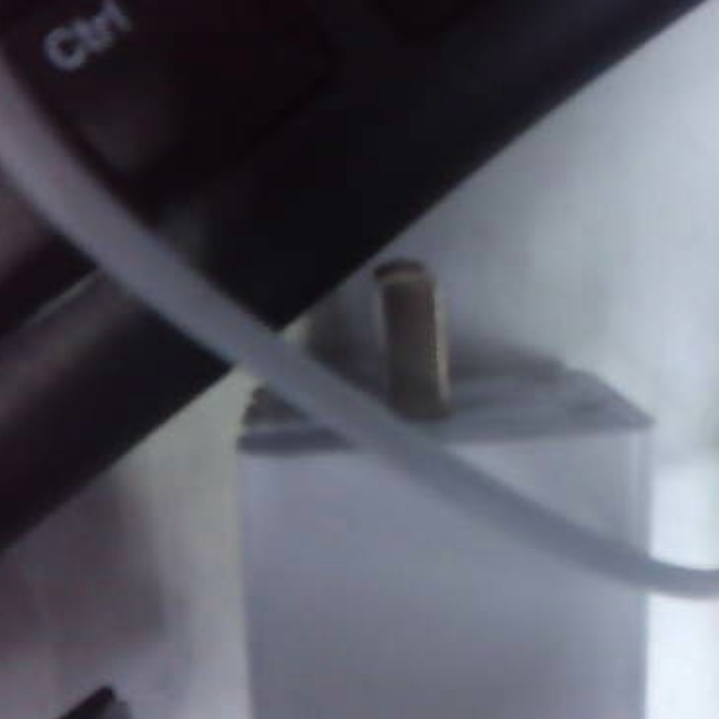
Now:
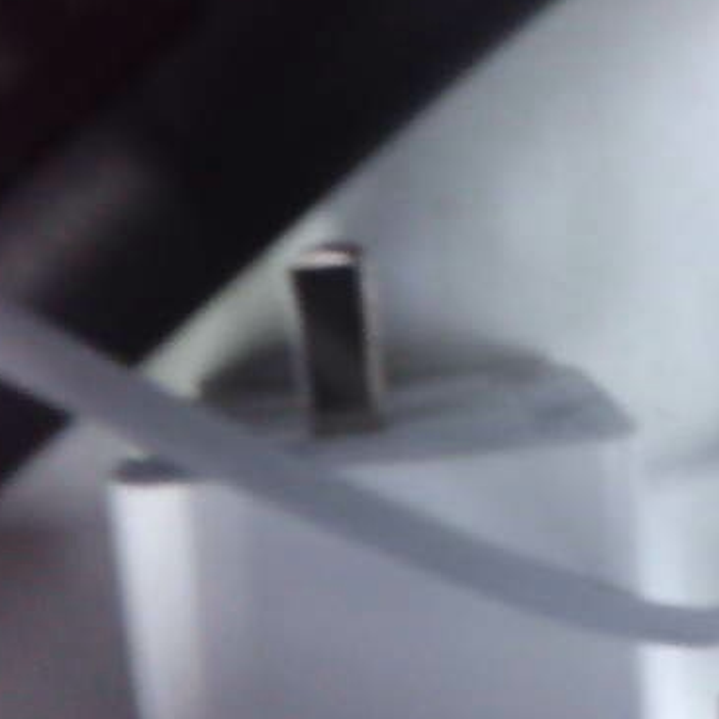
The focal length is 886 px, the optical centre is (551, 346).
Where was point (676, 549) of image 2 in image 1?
[675, 526]
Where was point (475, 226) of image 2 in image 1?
[516, 250]
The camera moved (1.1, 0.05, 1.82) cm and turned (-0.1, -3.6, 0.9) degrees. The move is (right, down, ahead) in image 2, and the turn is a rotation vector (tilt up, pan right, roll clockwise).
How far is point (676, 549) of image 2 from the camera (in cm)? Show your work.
Same point in image 1: (675, 526)
Lens distortion: small
Without the rotation = (675, 526) rotated by (0.1, 3.6, -0.9) degrees = (735, 524)
Disparity in x = 735 - 676 = 59 px
Pixels from centre = 735 - 551 = 184 px
Depth = (focal length · move right - pixels from centre · move ahead) / disparity = (886 · 1.1 - 184 · 1.82) / 59 = (974.6 - 334.88) / 59 = 639.72 / 59 = 10.8 cm
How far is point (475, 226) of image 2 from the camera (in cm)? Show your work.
Same point in image 1: (516, 250)
Lens distortion: small
Without the rotation = (516, 250) rotated by (0.1, 3.6, -0.9) degrees = (570, 249)
Disparity in x = 570 - 475 = 95 px
Pixels from centre = 570 - 551 = 19 px
Depth = (focal length · move right - pixels from centre · move ahead) / disparity = (886 · 1.1 - 19 · 1.82) / 95 = (974.6 - 34.58) / 95 = 940.02 / 95 = 9.9 cm
